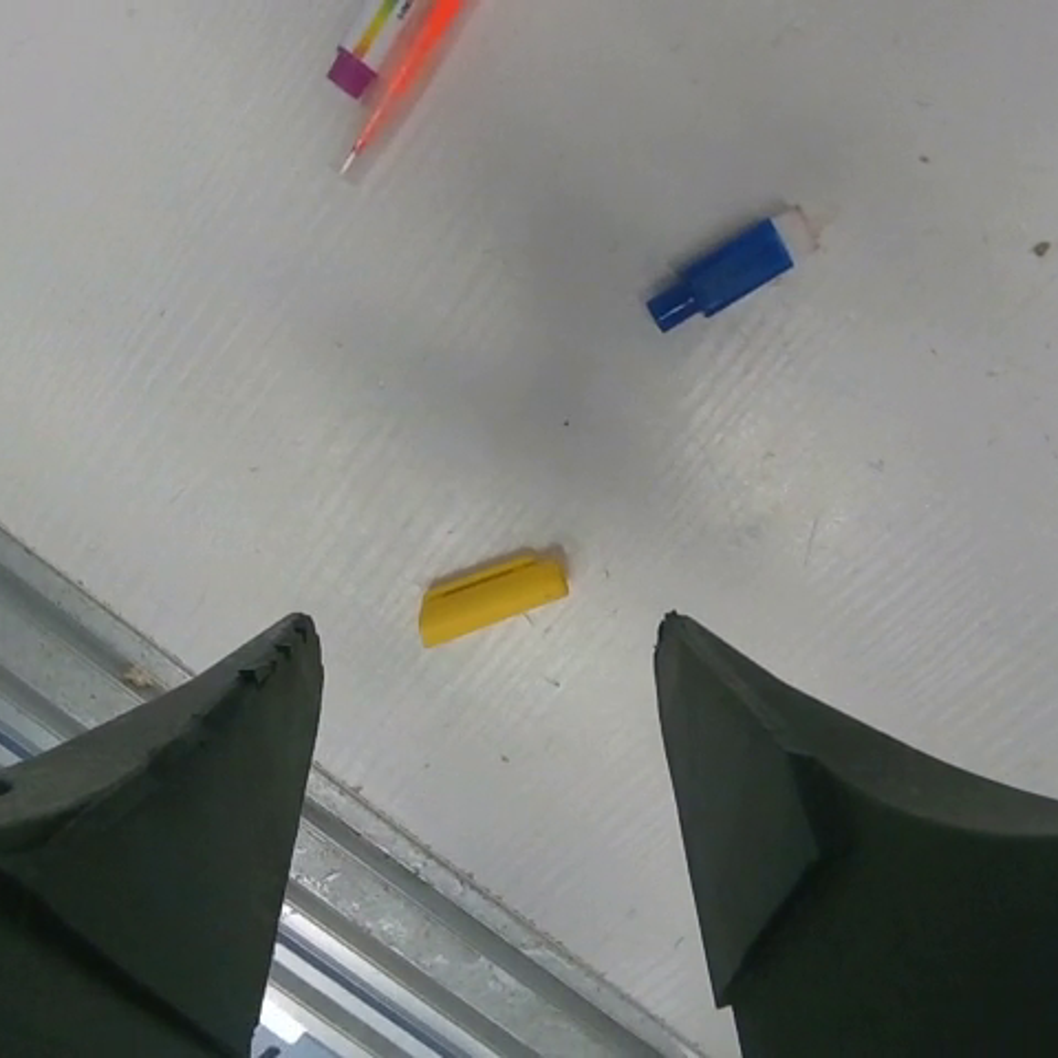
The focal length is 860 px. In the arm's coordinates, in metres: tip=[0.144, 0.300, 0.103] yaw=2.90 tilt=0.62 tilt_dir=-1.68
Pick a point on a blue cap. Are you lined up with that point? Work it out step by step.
Blue cap: at (754, 254)
Where the gripper would land if lowered vertically: (520, 516)
Offset right in the picture ≈ 0.054 m
Offset up in the picture ≈ 0.067 m
Picture right, in the arm's axes = (cos(yaw), sin(yaw)) = (cos(2.90), sin(2.90)) = (-0.971, 0.239)
Picture up, in the arm's axes = (-sin(yaw), cos(yaw)) = (-0.239, -0.971)
Move = offset right × picture right + offset up × picture up = 0.054 × (-0.971, 0.239) + 0.067 × (-0.239, -0.971) = (-0.068, -0.052) m
New position = tip + move = (0.144, 0.300) + (-0.068, -0.052) = (0.076, 0.248) m
Distance to move = √((-0.068)² + (-0.052)²) = 0.086 m
Lined up (within 0.02 m)? 0.086 ≥ 0.02, so no
